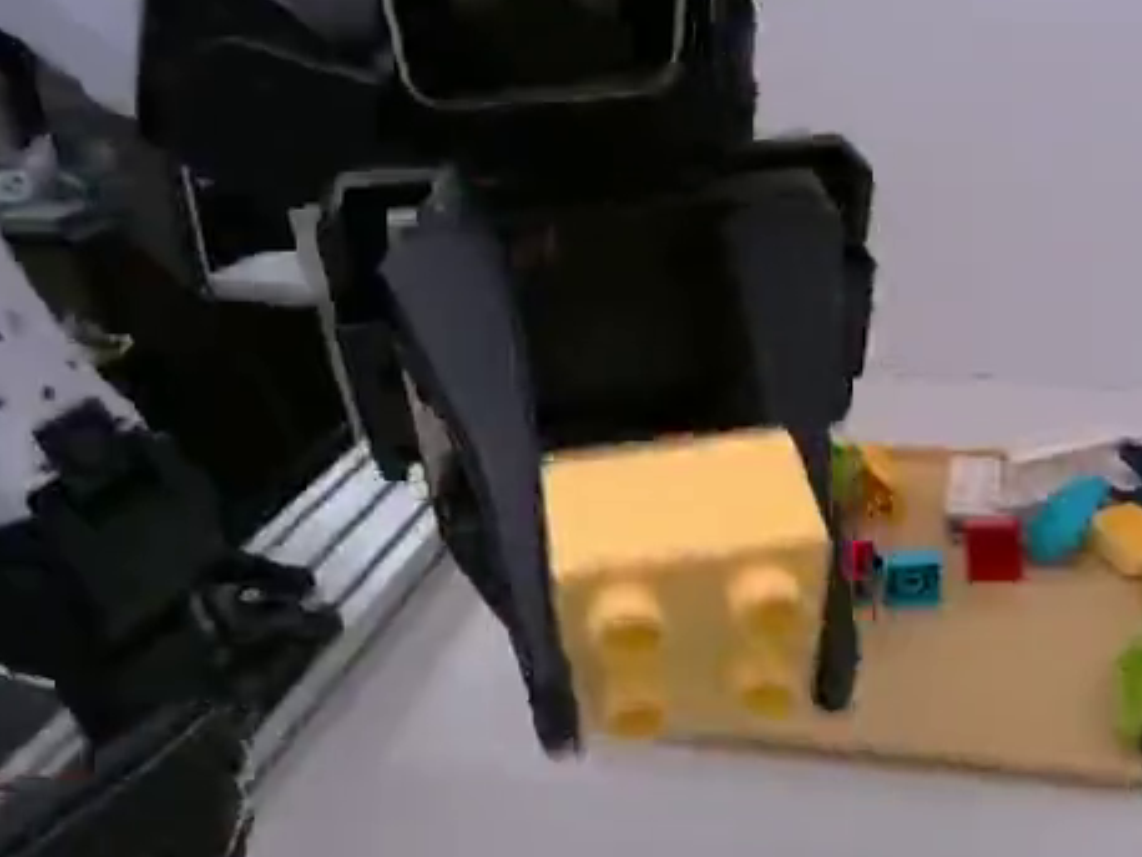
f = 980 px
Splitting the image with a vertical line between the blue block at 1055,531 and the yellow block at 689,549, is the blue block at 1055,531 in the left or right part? right
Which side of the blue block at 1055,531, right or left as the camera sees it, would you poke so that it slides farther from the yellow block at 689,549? left
